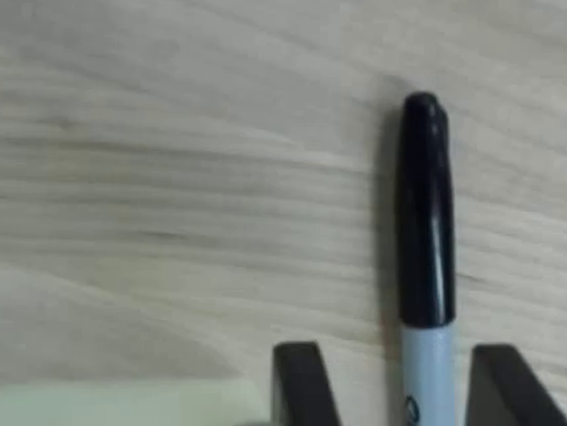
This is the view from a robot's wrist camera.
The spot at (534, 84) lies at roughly 218 mm from the camera.
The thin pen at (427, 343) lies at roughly 214 mm from the camera.
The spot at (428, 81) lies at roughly 213 mm from the camera.
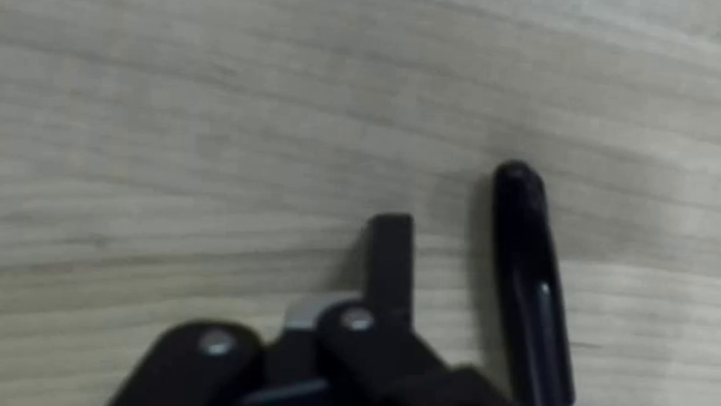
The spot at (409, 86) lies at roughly 158 mm from the camera.
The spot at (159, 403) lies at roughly 105 mm from the camera.
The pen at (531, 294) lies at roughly 162 mm from the camera.
